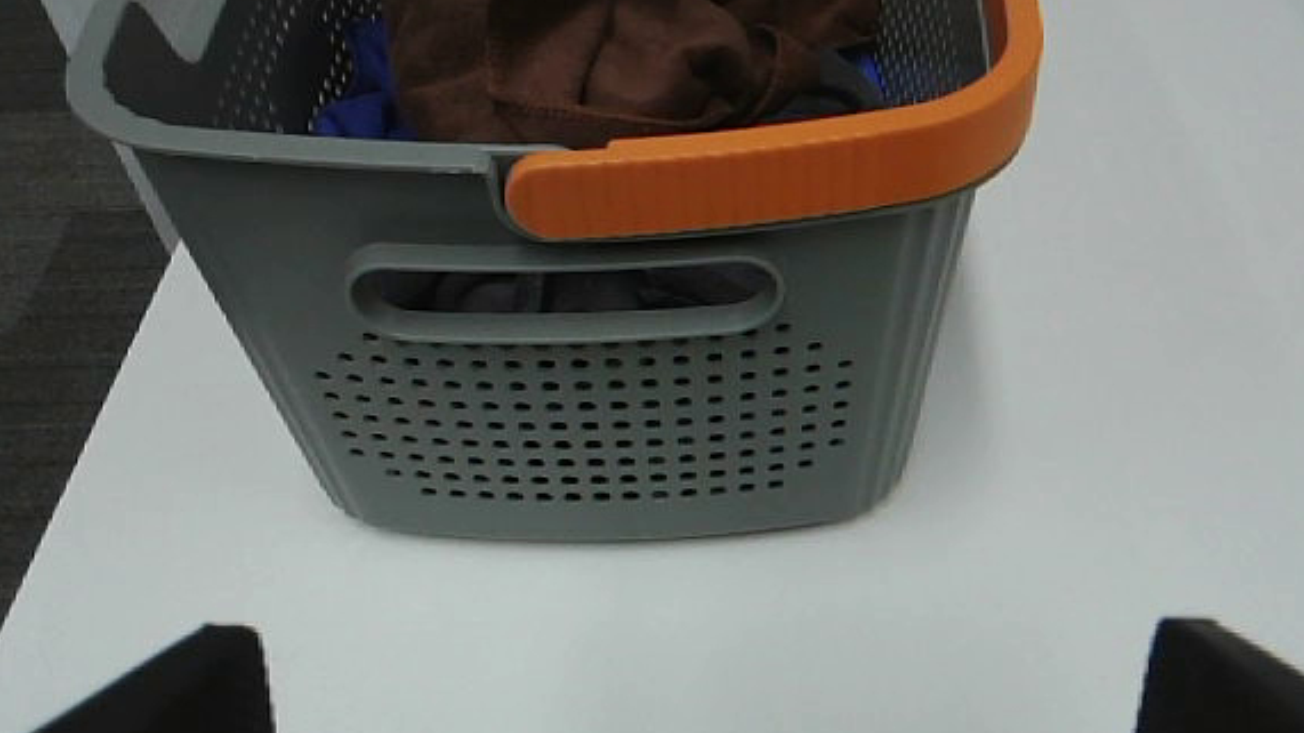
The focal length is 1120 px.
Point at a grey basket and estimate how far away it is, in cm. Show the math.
Position in the image: (763, 412)
Edge pixels: (70, 74), (903, 465)
Apparent size = sqrt((903 - 70)^2 + (465 - 74)^2) = 920 px
Actual size: about 29.1 cm
Depth = focal length * actual size / apparent size = 1120 * 29.1 / 920 = 35.4 cm
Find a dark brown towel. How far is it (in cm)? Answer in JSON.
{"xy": [581, 28], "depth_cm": 41.8}
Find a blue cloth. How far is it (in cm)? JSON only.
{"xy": [368, 113], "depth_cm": 45.8}
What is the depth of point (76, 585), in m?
0.42
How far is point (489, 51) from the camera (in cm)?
40.8
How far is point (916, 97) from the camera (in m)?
0.45
